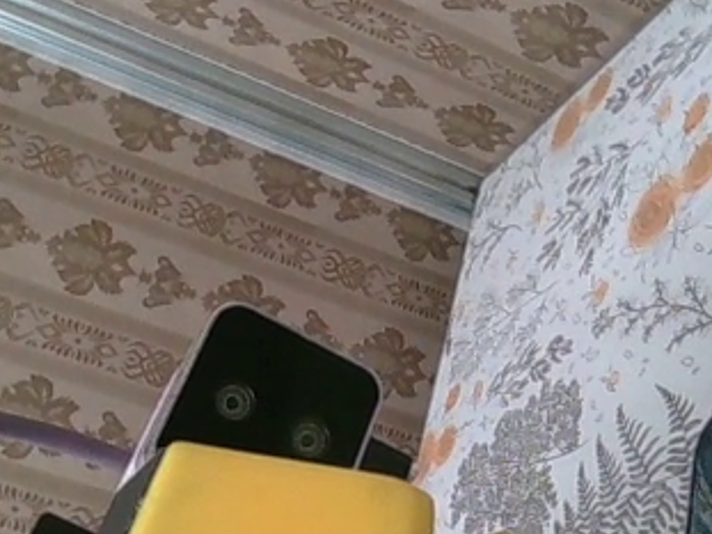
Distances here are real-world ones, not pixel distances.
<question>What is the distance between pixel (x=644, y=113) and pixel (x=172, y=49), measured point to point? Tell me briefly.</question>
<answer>Around 0.435 meters, point to point.</answer>
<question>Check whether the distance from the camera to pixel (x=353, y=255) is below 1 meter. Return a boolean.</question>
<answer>true</answer>
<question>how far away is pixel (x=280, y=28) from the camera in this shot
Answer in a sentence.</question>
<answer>Pixel (x=280, y=28) sits about 0.753 meters away.</answer>
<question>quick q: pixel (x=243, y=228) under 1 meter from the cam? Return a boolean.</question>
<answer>true</answer>
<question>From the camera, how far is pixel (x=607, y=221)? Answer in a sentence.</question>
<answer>I'd say 0.530 meters.</answer>
